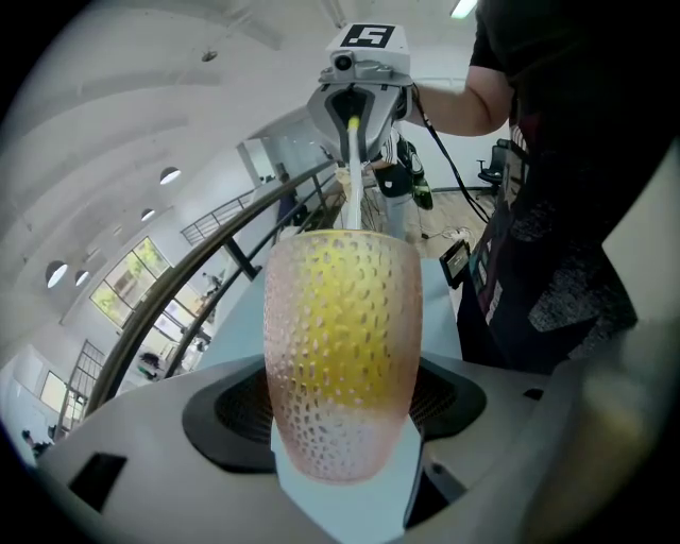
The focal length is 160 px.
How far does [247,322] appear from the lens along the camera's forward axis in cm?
53.5

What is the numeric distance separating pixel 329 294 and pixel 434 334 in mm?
386

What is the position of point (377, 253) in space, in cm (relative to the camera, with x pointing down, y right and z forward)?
(-0.9, 1.8, 7.3)

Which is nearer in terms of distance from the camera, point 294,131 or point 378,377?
point 378,377

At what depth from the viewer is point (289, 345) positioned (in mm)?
71

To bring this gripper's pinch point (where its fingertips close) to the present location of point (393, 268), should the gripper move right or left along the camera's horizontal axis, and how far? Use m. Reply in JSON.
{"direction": "right", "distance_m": 0.019}

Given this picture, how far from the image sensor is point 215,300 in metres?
0.651

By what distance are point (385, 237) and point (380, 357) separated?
57 millimetres

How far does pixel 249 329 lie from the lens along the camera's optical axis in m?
0.507

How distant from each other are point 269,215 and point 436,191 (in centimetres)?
348.4

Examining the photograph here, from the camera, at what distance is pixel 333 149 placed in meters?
0.117

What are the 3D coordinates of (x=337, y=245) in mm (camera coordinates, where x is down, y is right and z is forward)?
(-12, 0, 72)

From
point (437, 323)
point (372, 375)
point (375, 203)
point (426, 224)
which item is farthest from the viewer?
point (375, 203)

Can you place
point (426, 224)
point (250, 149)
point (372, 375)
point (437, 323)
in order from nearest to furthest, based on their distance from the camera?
1. point (372, 375)
2. point (437, 323)
3. point (426, 224)
4. point (250, 149)

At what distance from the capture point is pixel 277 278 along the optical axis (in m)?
0.080

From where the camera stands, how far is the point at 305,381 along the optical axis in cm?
6.8

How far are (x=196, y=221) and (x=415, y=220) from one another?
267.94 inches

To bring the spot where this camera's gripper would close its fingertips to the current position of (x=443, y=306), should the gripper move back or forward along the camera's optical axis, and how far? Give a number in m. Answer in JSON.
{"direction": "forward", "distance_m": 0.272}

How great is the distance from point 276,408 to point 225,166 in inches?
198.57

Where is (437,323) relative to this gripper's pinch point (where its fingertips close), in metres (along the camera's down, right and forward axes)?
(0.075, 0.242, 0.247)

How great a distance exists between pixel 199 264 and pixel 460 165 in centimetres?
414.6

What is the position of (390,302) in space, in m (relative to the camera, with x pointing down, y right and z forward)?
(0.014, 0.024, 0.071)

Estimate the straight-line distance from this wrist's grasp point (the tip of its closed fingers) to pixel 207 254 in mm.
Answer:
786

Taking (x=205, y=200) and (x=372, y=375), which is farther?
(x=205, y=200)

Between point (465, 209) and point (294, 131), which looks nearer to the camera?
point (465, 209)

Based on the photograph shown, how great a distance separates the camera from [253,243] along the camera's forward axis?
2469 millimetres

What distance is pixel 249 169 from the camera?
131.52 inches
